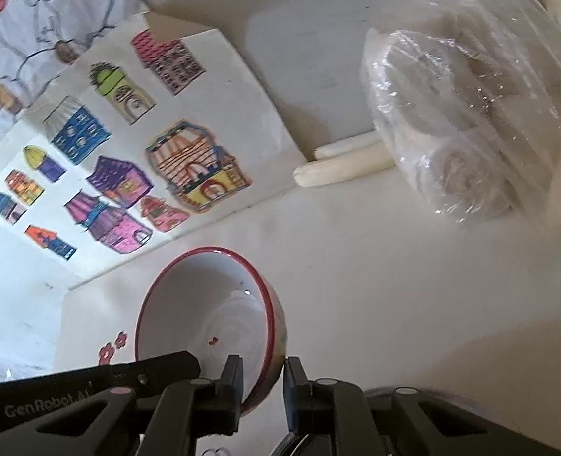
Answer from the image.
<question>Which is closest to the camera between the point at (146, 160) and the point at (114, 268)?</question>
<answer>The point at (146, 160)</answer>
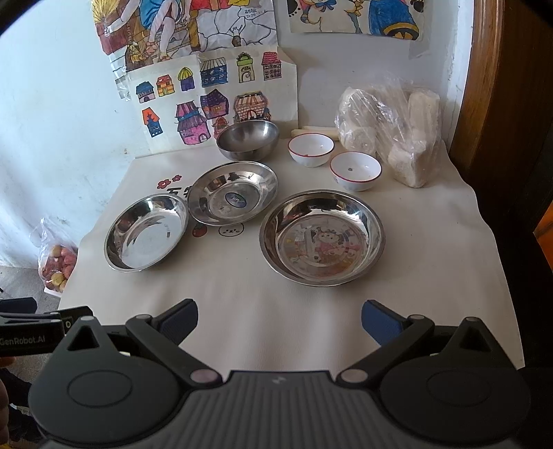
<question>Which is closest to the camera between the point at (397, 37) and the point at (69, 239)?</question>
<answer>The point at (397, 37)</answer>
